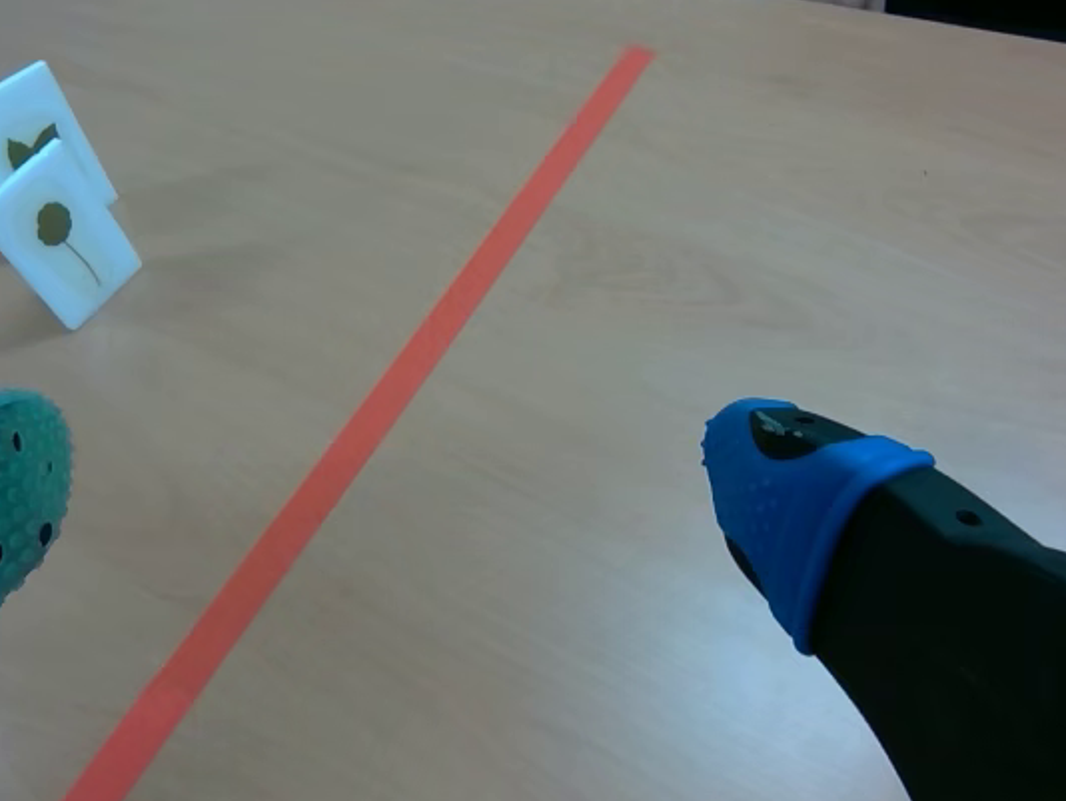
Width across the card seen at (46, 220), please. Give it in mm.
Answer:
Approximately 57 mm.
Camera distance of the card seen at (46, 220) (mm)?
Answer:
Approximately 389 mm.
